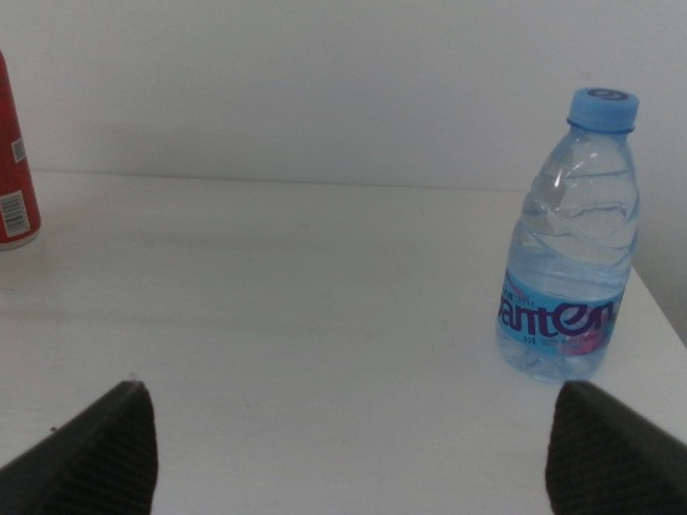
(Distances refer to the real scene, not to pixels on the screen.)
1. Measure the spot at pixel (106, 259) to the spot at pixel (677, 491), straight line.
18.3 in
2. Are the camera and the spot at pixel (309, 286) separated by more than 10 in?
yes
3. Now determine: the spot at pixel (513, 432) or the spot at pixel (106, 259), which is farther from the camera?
the spot at pixel (106, 259)
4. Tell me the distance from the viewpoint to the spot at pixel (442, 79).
23.5 in
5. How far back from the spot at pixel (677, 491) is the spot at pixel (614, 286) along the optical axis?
11.3 in
